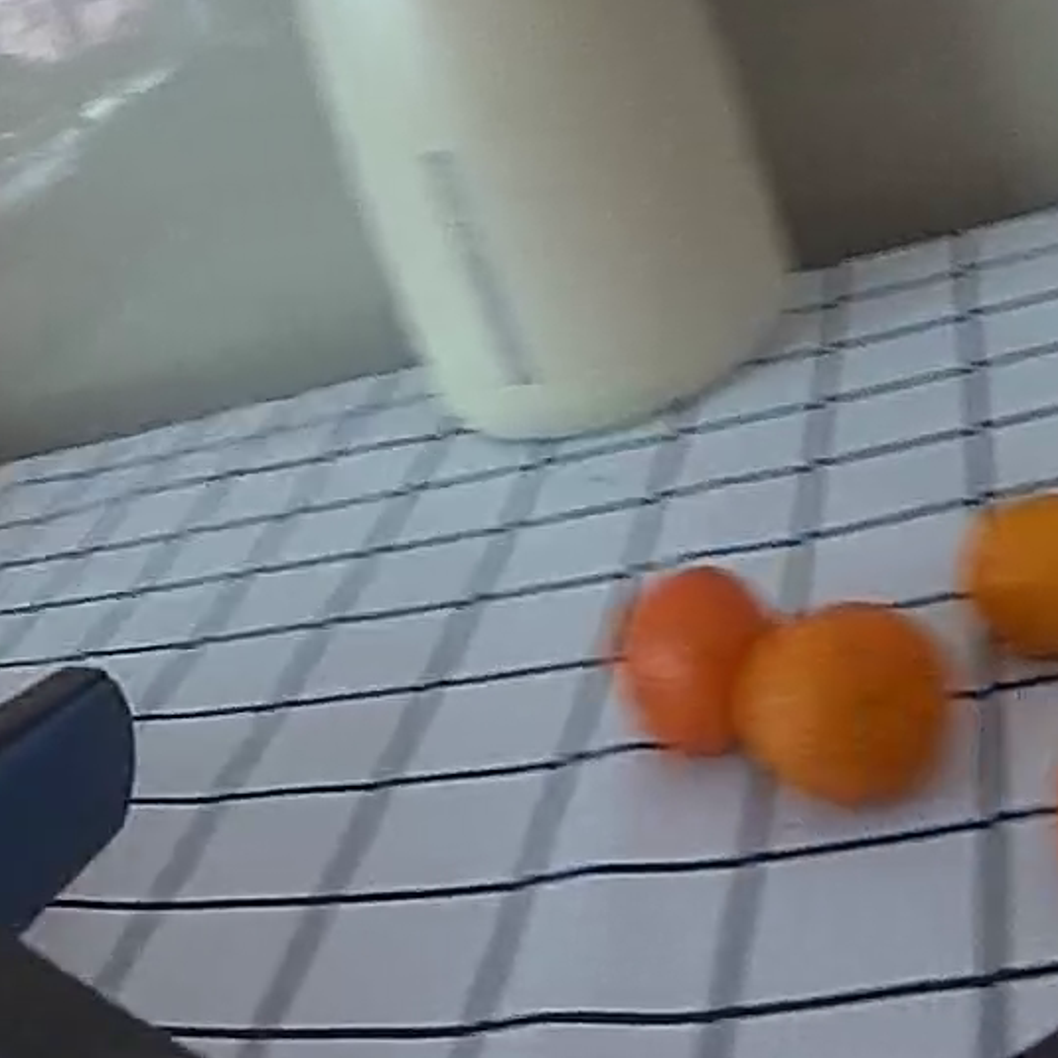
**Question:** Please work out how wide the smooth oval orange fruit at pixel (837, 703) is. I need it in cm. Just the number.
**Answer:** 4.0

**Question:** the depth at the cream thermos jug (cm)? Just the number.
**Answer:** 44.5

